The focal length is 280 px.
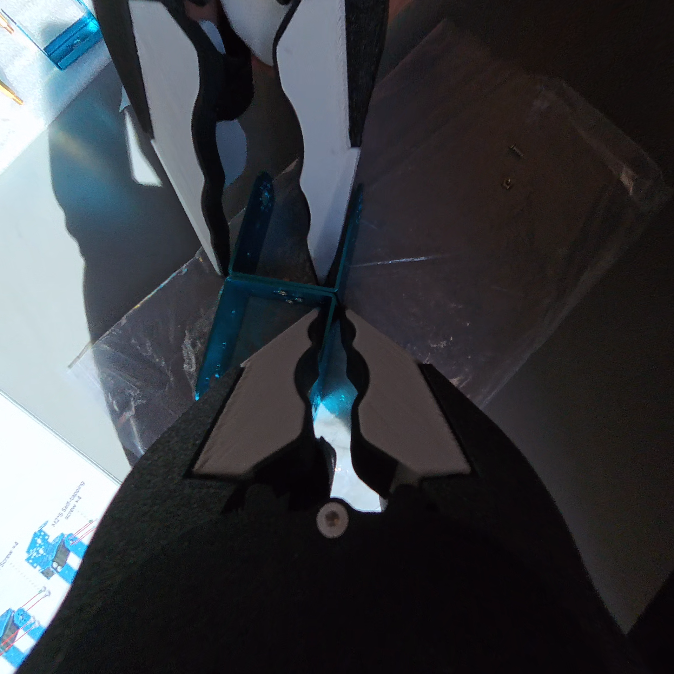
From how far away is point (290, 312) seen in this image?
0.158 meters

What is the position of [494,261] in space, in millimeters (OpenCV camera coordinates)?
(86, -41, 154)

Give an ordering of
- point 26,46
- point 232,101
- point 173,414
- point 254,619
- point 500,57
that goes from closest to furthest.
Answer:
point 254,619
point 232,101
point 173,414
point 500,57
point 26,46

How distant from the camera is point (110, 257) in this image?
177 mm

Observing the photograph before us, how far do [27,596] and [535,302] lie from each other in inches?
11.81

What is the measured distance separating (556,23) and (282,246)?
0.220 m

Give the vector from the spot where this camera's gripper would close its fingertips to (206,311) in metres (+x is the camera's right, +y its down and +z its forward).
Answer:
(-0.075, 0.000, 0.011)

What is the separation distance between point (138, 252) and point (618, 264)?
0.891ft

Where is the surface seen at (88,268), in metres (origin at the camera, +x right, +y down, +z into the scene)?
(-0.155, -0.043, 0.176)

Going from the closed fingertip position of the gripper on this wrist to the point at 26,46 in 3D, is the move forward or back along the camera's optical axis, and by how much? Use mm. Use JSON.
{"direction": "forward", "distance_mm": 59}

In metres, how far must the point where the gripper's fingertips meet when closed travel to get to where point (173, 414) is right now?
0.106

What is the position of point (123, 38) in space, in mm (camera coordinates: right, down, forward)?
(-78, -109, 103)

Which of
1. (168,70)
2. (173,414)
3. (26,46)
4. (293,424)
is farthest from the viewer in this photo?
(26,46)

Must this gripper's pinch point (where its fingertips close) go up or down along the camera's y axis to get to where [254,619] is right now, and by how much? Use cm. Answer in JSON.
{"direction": "down", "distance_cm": 5.5}

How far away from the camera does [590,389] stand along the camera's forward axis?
0.454ft

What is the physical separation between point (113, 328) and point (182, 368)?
2.02 inches

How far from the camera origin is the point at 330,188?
0.384 ft

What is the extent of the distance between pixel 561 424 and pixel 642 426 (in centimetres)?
3.6

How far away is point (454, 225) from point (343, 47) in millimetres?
98

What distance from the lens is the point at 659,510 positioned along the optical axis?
0.127m

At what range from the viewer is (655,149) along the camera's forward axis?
156mm

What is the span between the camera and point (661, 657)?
0.116 m

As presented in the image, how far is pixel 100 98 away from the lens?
20.0 centimetres

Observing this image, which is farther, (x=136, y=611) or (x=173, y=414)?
(x=173, y=414)

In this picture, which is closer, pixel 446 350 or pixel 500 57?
pixel 446 350

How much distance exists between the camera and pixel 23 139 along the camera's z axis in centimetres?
19.8

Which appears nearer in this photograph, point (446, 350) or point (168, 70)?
point (168, 70)
